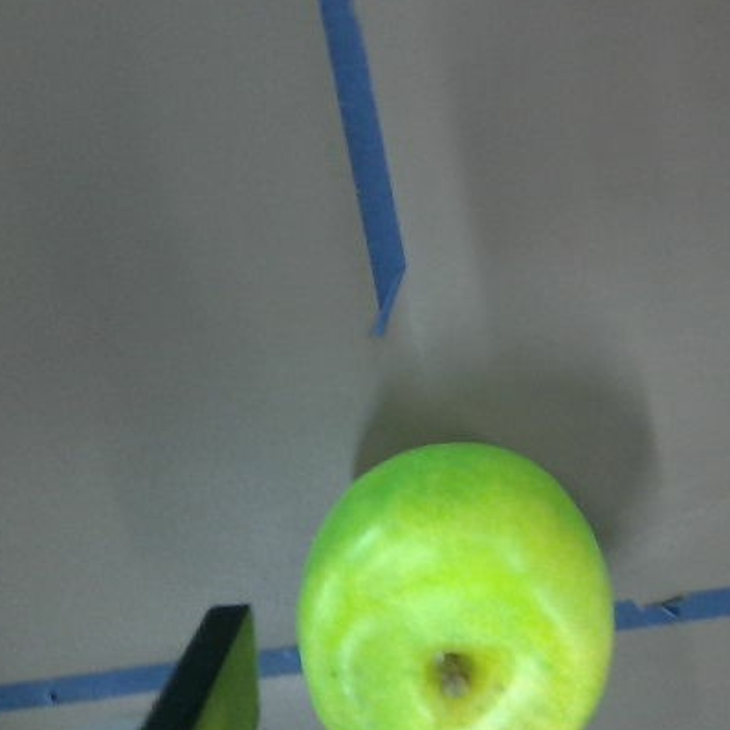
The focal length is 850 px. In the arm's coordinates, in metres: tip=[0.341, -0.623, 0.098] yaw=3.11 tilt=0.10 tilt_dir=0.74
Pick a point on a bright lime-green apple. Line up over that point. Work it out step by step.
Bright lime-green apple: pixel (455, 598)
Going straight down, the gripper lands at: (510, 528)
Offset right in the picture ≈ -0.014 m
Offset up in the picture ≈ -0.014 m
Picture right, in the arm's axes = (cos(yaw), sin(yaw)) = (cos(3.11), sin(3.11)) = (-1.000, 0.032)
Picture up, in the arm's axes = (-sin(yaw), cos(yaw)) = (-0.032, -1.000)
Move = offset right * picture right + offset up * picture up = -0.014 * (-1.000, 0.032) + (-0.014) * (-0.032, -1.000) = (0.014, 0.014) m
New position = tip + move = (0.341, -0.623) + (0.014, 0.014) = (0.355, -0.609) m
Distance to move = sqrt(0.014^2 + 0.014^2) = 0.01980 m
Lined up to begin with (within 0.02 m)? 0.01980 < 0.02, so yes
